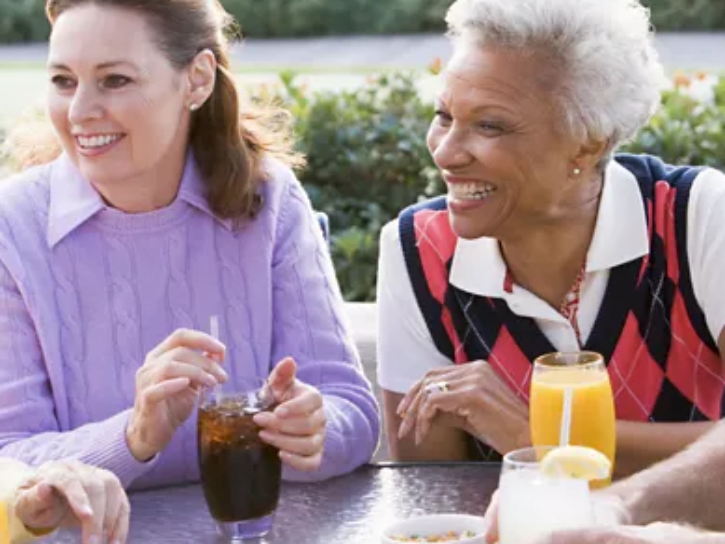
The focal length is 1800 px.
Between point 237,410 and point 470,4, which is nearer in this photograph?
point 237,410

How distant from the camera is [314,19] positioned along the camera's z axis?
53.8 ft

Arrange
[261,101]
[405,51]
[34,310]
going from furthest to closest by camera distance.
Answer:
[405,51]
[261,101]
[34,310]

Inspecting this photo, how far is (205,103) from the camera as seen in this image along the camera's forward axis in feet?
11.2

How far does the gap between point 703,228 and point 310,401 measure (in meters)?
0.83

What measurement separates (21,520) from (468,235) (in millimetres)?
971

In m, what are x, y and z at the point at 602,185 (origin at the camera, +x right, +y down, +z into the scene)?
(0.43, -0.15, 3.21)

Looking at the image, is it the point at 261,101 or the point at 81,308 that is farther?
the point at 261,101

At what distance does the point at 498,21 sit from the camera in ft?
10.1

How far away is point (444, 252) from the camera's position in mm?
3238

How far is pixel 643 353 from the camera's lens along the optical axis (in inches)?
123

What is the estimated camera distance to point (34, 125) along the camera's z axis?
3.58 m

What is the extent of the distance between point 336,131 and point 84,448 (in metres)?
3.01

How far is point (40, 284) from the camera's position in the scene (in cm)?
312

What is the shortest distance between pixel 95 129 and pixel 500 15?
74cm

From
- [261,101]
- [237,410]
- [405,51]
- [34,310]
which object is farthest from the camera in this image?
[405,51]

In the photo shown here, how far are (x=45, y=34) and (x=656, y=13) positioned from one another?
6325 mm

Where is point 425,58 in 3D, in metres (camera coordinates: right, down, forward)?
(0.54, -1.83, 15.48)

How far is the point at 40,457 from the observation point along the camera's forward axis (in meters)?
2.92

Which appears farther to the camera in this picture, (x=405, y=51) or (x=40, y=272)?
(x=405, y=51)

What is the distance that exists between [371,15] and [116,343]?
43.3 feet

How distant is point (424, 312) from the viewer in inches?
127

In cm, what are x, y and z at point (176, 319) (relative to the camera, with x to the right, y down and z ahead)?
(-33, 9, 322)
